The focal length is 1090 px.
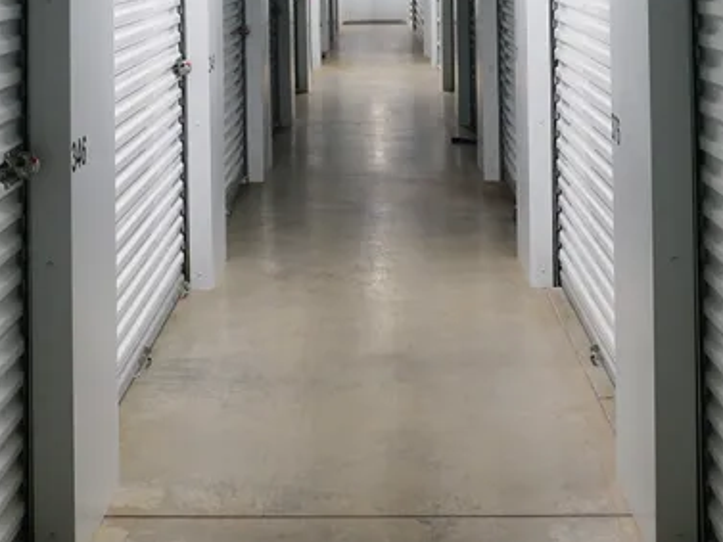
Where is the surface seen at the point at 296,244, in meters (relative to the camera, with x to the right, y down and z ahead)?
(-0.41, -0.18, 6.82)

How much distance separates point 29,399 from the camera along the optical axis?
10.2 ft

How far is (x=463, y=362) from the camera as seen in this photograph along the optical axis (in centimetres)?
482

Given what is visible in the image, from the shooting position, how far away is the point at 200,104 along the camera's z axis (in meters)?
5.77

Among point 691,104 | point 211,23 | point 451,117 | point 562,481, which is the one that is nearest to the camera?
point 691,104

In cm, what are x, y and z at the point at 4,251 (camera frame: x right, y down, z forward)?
(-96, -6, 292)

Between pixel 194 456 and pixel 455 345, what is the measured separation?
1.54 m

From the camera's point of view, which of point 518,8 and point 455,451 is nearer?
point 455,451

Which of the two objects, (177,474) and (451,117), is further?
(451,117)

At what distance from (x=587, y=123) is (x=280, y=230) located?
2.77 m

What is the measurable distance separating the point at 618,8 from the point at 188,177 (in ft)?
10.1

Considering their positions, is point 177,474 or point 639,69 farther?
point 177,474

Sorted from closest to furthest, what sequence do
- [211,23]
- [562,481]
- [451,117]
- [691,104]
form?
1. [691,104]
2. [562,481]
3. [211,23]
4. [451,117]

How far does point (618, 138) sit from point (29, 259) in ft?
5.90

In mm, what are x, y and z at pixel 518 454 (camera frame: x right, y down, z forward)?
(545, 629, 3920)

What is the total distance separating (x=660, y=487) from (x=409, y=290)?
2.76 m

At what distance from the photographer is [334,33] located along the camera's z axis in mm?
21582

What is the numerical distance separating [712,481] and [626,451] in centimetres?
42

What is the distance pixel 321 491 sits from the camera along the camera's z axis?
3.65 m

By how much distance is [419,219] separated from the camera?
7.39m

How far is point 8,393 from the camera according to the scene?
9.87 ft

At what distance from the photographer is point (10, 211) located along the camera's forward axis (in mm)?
2942

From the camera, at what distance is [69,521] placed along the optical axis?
317 cm
